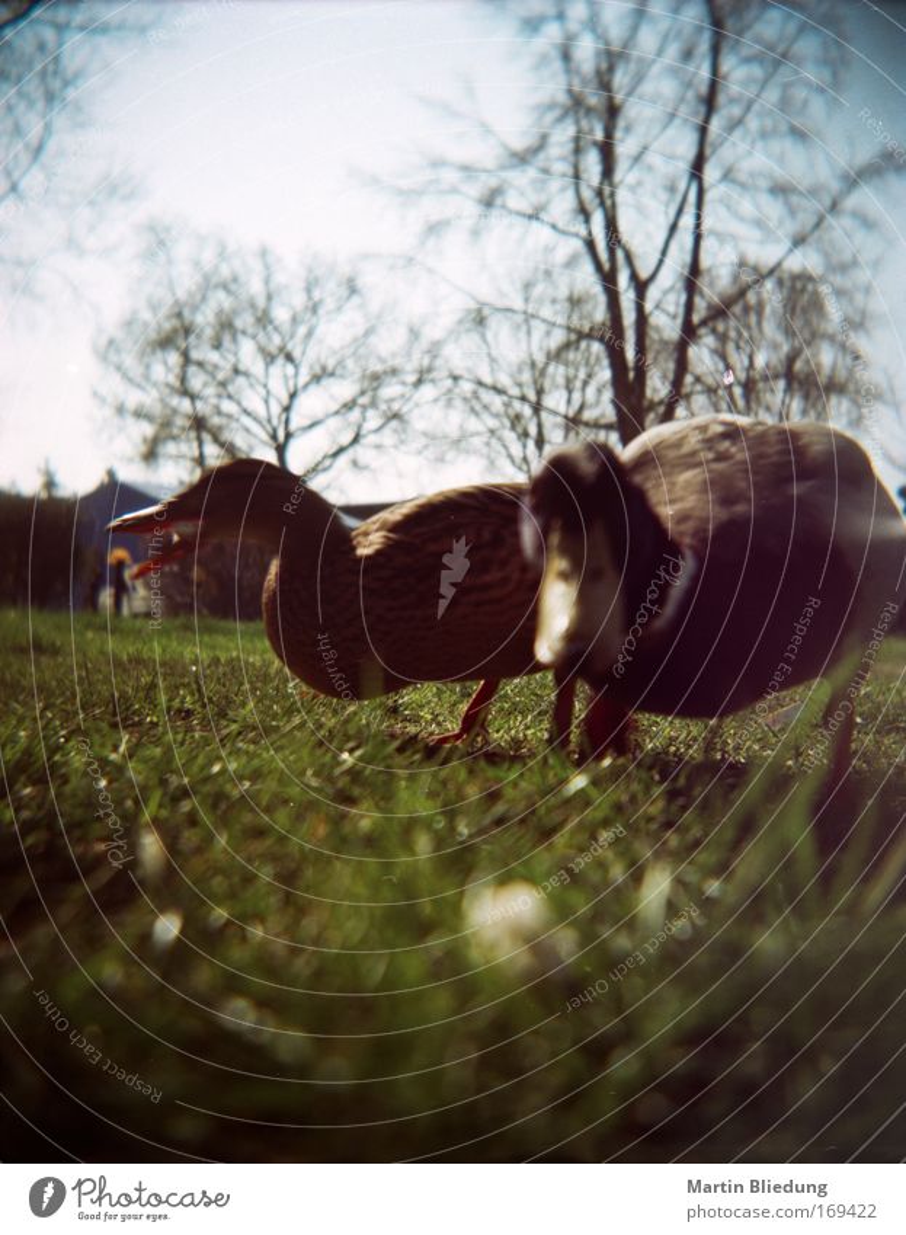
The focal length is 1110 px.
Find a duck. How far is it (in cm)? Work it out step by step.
Pixel: (375, 585)
Edges: (122, 515), (572, 681)
Apparent size = √((572 − 122)² + (681 − 515)²) = 480 px
Actual size ≈ 36.0 cm
Distance from the camera = focal length × actual size ÷ apparent size = 1110 × 36.0 ÷ 480 = 83.2 cm
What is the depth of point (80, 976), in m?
0.506
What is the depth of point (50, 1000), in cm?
50.3
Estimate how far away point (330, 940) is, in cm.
52.3
